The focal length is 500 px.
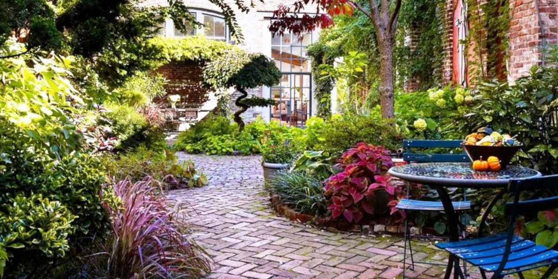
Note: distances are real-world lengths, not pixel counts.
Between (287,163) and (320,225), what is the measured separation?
207cm

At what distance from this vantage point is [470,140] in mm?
2981

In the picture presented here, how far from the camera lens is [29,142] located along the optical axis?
256 centimetres

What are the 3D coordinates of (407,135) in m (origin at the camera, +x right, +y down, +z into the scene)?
(1.41, -0.04, 5.51)

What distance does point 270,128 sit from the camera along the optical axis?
12626mm

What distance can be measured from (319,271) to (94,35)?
207 cm

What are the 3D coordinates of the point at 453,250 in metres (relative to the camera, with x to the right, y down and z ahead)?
(0.84, 0.53, 2.41)

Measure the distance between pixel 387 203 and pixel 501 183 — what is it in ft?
6.48

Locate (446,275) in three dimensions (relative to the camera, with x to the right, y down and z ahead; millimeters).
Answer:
(979, 792, 2922)

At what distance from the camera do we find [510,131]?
370 cm

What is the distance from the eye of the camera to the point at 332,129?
5.46 metres

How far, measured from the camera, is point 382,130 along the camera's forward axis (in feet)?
17.7

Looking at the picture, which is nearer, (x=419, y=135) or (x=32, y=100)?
(x=32, y=100)

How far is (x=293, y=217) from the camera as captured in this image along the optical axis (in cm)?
481

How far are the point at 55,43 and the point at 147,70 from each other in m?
1.75

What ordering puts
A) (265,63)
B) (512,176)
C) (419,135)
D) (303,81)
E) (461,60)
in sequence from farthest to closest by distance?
(303,81) → (265,63) → (461,60) → (419,135) → (512,176)

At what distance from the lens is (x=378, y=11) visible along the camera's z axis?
587 cm

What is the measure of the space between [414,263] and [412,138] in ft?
7.71

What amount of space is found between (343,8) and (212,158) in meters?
6.66

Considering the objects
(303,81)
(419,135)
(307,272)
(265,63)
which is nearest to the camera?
(307,272)

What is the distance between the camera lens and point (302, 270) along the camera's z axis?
332 centimetres

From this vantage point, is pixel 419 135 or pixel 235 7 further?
pixel 235 7

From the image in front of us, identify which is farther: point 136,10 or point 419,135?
point 419,135
